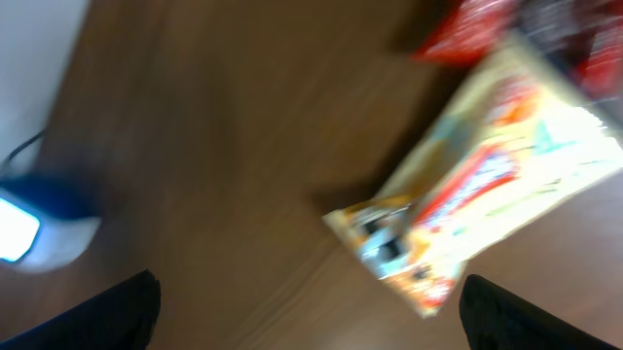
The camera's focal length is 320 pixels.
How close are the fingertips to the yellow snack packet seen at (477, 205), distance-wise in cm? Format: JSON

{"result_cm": 20.6}

